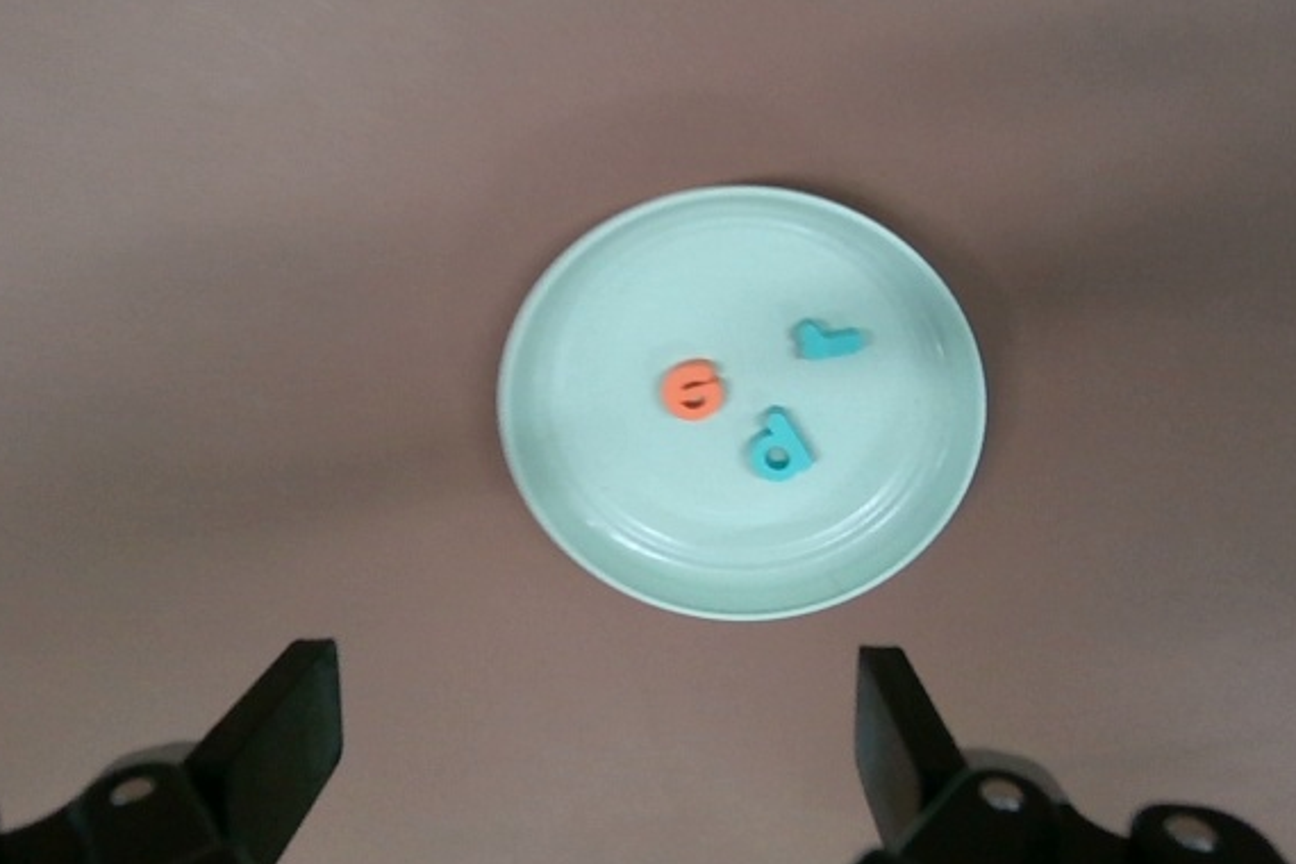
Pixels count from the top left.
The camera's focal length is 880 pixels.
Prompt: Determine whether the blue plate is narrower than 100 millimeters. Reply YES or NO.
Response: NO

